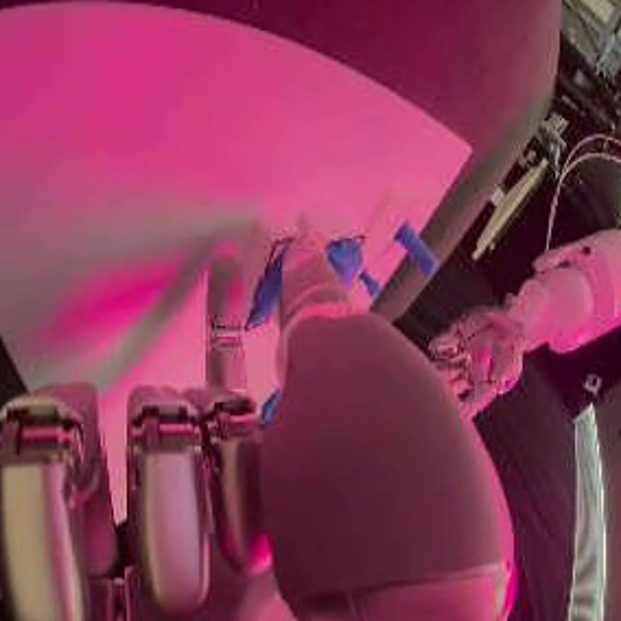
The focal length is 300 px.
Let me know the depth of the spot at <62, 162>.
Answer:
6.1 centimetres
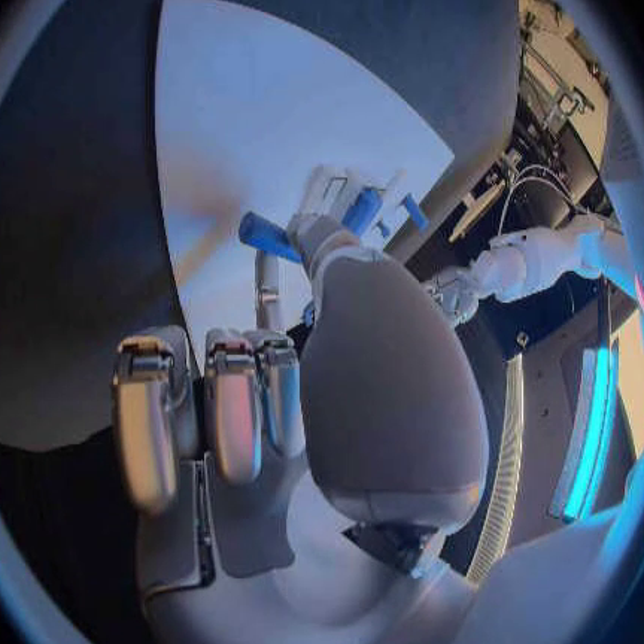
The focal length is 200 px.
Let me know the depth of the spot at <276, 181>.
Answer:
12.5 centimetres
